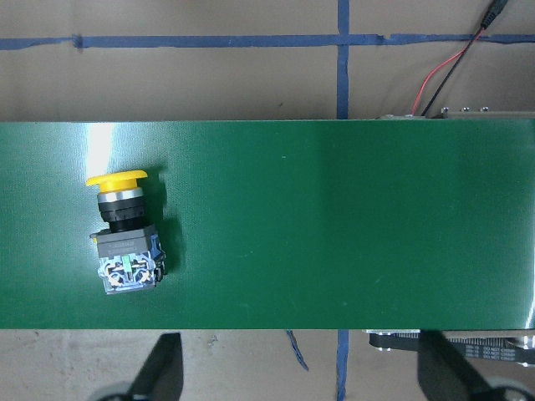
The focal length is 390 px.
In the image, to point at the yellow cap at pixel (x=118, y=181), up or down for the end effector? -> up
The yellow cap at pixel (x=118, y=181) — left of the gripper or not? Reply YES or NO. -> YES
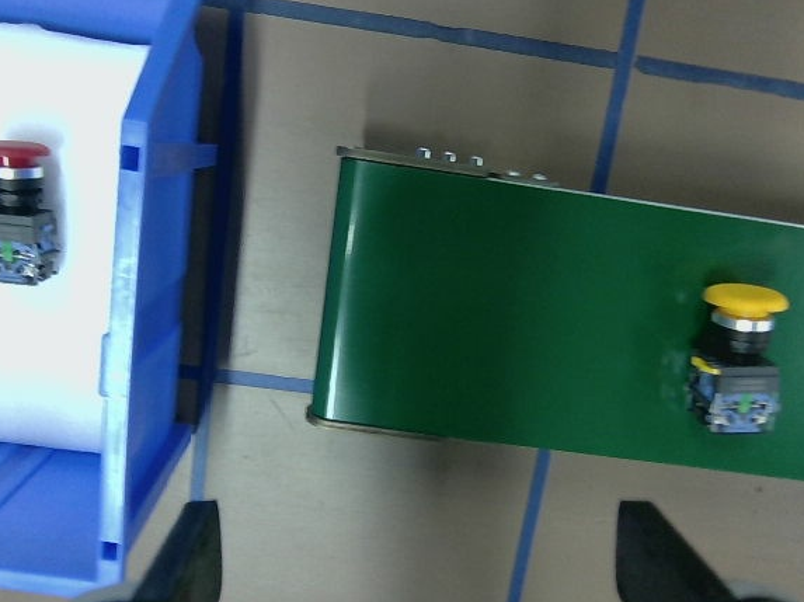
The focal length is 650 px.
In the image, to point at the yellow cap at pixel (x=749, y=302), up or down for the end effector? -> up
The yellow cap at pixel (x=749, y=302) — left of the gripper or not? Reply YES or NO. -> NO
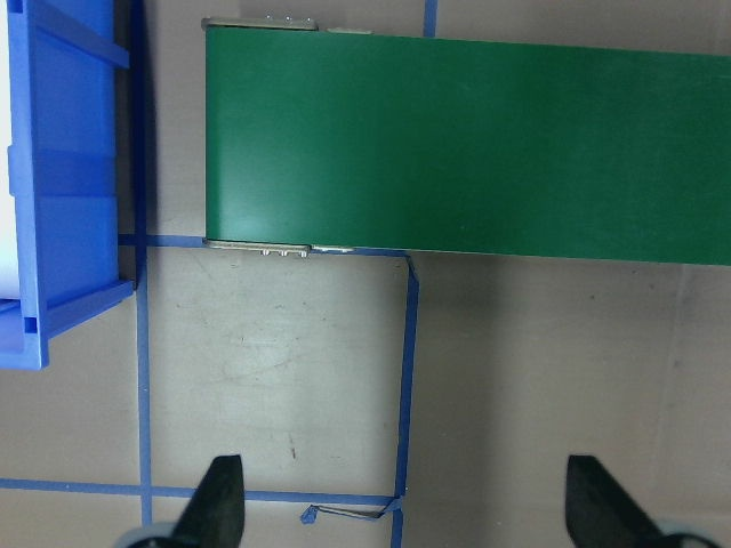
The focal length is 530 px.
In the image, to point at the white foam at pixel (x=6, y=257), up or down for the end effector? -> up
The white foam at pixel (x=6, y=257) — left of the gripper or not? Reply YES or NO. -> YES
